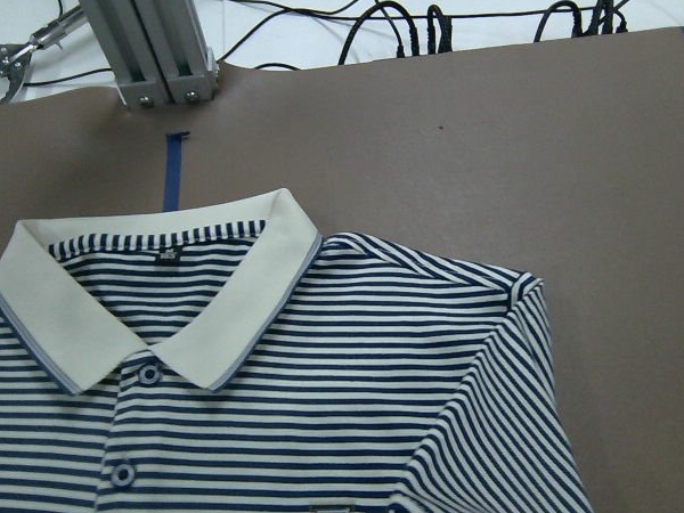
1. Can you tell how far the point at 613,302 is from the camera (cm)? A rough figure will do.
29 centimeters
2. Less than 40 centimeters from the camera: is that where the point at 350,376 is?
Yes
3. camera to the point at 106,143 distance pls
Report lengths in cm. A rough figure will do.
37 centimeters
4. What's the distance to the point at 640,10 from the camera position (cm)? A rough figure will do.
58 centimeters
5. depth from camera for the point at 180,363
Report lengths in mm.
272 millimeters
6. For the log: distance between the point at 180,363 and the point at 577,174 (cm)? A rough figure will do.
27 centimeters
